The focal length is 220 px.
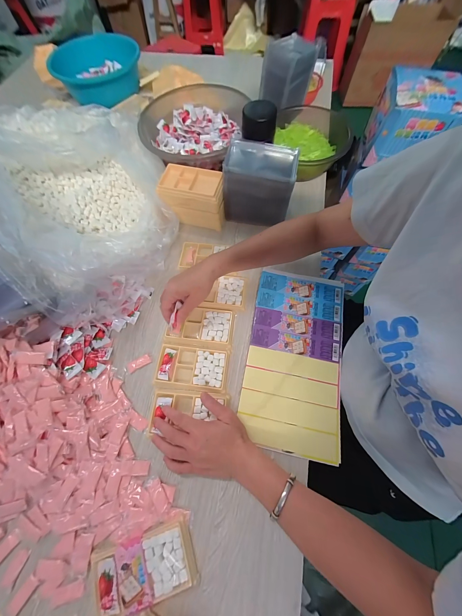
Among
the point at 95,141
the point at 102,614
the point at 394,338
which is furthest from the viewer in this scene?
the point at 95,141

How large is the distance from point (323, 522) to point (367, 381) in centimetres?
20.2

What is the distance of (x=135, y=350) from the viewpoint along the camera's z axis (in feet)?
1.432

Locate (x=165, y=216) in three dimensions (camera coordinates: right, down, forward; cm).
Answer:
(-14.4, -20.2, 48.9)

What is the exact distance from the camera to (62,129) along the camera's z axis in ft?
1.827

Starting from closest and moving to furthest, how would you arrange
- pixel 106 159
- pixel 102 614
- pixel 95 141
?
pixel 102 614, pixel 95 141, pixel 106 159

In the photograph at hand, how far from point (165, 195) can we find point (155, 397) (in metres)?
0.417

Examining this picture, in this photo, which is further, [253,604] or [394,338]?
[253,604]

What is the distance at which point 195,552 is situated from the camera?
0.316 meters

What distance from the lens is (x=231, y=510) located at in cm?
33.3

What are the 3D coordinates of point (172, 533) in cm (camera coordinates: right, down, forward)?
(-8.3, 31.9, 31.4)

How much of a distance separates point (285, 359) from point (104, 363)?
340 mm

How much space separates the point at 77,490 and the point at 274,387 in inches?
13.62

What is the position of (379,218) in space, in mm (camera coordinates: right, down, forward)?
(181, -110, 271)

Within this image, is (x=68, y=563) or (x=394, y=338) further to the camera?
(x=68, y=563)

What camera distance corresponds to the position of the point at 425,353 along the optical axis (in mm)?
221

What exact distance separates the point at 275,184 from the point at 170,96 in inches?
19.15

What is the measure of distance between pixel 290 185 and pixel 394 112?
309 millimetres

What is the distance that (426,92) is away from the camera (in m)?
0.487

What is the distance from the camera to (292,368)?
0.408 meters

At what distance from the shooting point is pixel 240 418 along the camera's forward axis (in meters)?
0.378

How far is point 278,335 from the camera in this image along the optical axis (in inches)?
16.95

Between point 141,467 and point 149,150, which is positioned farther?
point 149,150
